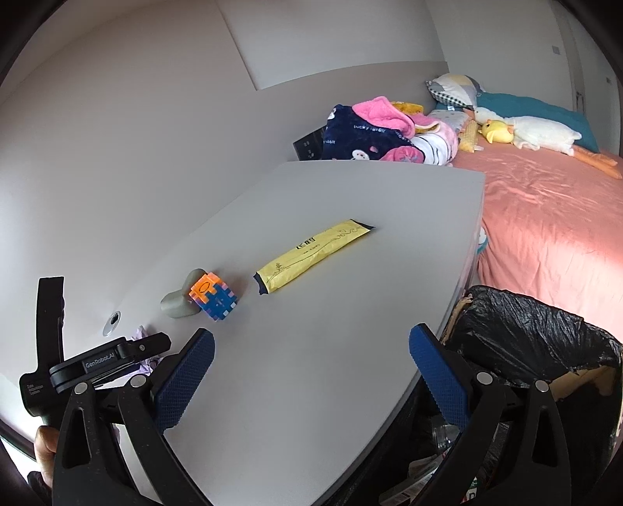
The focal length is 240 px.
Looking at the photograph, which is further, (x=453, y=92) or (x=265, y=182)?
(x=453, y=92)

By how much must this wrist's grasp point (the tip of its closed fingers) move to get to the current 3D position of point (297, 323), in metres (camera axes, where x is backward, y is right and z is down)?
(-0.100, -0.015, 0.024)

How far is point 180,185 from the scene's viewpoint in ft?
1.436

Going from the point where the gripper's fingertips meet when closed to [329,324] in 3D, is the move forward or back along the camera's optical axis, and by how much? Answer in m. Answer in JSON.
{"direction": "forward", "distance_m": 0.087}

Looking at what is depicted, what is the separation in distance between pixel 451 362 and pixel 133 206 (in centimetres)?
52.7

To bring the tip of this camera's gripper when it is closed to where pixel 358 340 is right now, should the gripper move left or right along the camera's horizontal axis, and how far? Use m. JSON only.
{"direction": "right", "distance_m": 0.039}

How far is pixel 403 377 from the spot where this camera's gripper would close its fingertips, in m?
0.091

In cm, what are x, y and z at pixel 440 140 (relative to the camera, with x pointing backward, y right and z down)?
(-69.1, 46.4, -43.9)

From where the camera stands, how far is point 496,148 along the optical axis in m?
0.869

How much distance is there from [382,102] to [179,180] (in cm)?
52.8

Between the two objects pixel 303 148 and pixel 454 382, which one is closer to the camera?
pixel 454 382

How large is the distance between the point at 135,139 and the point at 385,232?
0.485 metres

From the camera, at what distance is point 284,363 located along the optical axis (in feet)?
0.659

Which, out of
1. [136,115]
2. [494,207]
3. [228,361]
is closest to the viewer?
[228,361]

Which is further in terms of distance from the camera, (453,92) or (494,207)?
(453,92)

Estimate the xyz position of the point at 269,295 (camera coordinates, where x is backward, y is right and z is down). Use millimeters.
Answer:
(-269, -48, 38)

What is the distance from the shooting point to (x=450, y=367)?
0.229ft

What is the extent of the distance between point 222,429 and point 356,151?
0.633 m

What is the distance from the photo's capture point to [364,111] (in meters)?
0.545

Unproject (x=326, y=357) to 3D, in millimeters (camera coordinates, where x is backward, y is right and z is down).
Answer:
(-193, 13, 82)

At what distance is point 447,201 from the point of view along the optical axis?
11.16 inches

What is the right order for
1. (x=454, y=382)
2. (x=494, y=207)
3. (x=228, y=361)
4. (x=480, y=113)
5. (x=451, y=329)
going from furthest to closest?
(x=480, y=113) > (x=494, y=207) > (x=451, y=329) > (x=228, y=361) > (x=454, y=382)

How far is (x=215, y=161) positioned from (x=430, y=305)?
0.508 meters

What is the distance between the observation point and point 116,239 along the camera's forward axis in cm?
35.9

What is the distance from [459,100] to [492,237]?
1.251 metres

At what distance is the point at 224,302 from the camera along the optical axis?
0.857 feet

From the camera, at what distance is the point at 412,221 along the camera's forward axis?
0.279 meters
